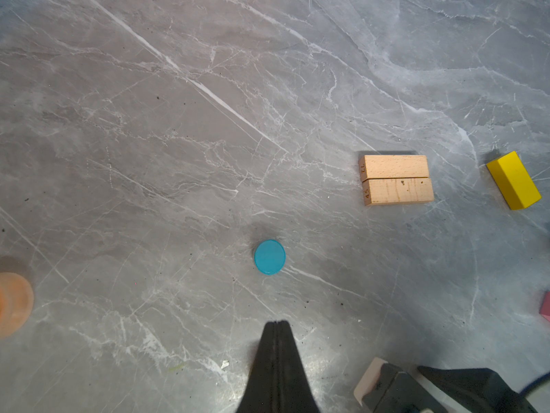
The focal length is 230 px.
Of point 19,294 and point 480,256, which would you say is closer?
point 19,294

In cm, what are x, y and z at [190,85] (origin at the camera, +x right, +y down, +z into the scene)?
(-9.5, -12.6, 25.7)

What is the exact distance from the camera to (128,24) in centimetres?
26.0

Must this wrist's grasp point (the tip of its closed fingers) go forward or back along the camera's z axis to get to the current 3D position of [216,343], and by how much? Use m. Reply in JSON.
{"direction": "forward", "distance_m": 0.123}

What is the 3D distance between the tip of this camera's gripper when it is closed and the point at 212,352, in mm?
155

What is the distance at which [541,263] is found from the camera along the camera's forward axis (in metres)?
0.274

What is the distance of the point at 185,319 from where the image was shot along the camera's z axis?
219 mm

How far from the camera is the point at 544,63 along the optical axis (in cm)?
32.8

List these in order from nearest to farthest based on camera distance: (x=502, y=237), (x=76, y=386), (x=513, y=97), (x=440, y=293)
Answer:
(x=76, y=386), (x=440, y=293), (x=502, y=237), (x=513, y=97)

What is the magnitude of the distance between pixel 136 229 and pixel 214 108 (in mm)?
142

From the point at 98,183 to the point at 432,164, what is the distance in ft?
1.205

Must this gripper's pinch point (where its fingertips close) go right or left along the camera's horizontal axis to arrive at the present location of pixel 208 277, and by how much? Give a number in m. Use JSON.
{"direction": "left", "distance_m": 0.065}

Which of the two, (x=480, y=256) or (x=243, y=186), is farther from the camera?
(x=480, y=256)

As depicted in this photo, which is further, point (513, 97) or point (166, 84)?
point (513, 97)

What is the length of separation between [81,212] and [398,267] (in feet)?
1.065

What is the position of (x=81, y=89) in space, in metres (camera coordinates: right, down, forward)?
(-0.203, -0.115, 0.242)

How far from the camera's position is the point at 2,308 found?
0.191m

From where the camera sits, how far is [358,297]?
241mm

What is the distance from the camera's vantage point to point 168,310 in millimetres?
218

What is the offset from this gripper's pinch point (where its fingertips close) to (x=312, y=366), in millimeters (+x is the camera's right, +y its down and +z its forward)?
(36, 95, 130)

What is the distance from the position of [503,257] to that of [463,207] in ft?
0.228

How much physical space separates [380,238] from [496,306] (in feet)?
0.495

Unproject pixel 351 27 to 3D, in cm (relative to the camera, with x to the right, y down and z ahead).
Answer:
(10.0, -21.8, 29.7)

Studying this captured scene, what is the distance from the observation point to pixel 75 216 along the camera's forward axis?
0.726 ft

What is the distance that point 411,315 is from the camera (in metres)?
0.244

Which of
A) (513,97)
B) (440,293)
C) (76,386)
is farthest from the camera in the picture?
(513,97)

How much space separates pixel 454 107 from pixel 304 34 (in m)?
0.213
